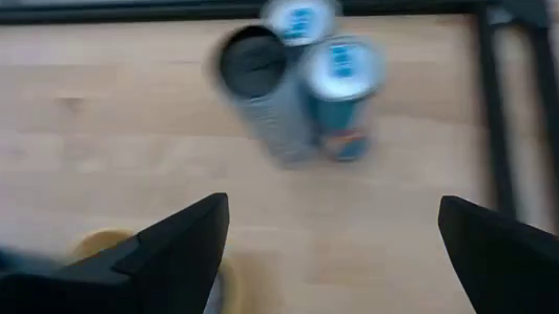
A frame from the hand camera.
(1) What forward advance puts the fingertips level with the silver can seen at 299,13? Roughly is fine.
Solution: I'd say 176 mm.
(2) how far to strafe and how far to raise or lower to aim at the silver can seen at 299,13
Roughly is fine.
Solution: You'd go 12 mm to the left and 59 mm up.
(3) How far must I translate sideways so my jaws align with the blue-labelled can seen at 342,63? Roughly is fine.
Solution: For the blue-labelled can seen at 342,63: 17 mm to the right.
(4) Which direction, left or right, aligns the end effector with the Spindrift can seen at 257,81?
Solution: Left for the Spindrift can seen at 257,81.
